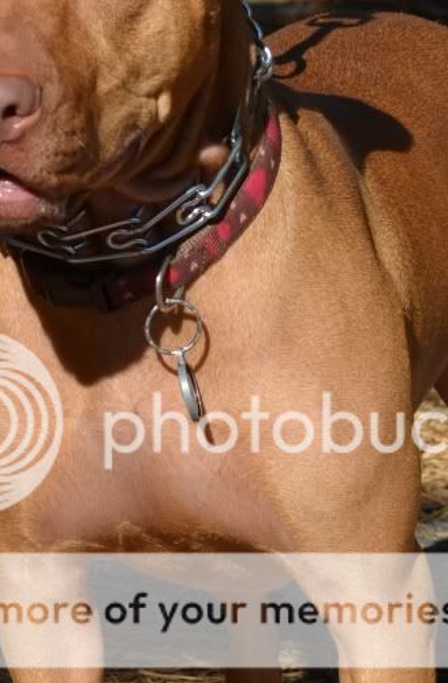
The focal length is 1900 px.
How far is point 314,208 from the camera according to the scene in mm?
2890

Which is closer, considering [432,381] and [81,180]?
[81,180]

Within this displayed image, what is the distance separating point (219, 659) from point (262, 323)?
160cm

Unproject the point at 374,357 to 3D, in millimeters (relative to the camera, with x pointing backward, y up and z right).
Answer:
(-2841, -24, 226)

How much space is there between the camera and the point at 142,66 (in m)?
2.58

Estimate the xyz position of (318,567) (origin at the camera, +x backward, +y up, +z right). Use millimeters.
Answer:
(-2776, -332, 140)

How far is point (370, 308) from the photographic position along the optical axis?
2.88 m

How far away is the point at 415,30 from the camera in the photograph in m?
3.85

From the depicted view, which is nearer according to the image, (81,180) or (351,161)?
(81,180)

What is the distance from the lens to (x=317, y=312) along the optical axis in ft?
9.17

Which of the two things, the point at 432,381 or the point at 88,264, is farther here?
the point at 432,381

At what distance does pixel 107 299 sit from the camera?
2.81 meters

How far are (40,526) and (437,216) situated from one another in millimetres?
935

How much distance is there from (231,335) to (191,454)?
18cm

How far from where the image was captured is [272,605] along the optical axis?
12.6 ft

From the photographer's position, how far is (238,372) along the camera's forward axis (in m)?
2.76

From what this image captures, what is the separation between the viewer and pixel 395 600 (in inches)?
110

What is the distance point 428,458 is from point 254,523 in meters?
2.51

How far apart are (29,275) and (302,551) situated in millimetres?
577

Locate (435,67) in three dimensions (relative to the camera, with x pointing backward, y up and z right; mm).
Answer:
(-3735, 532, 411)

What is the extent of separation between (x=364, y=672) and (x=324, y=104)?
3.53 ft
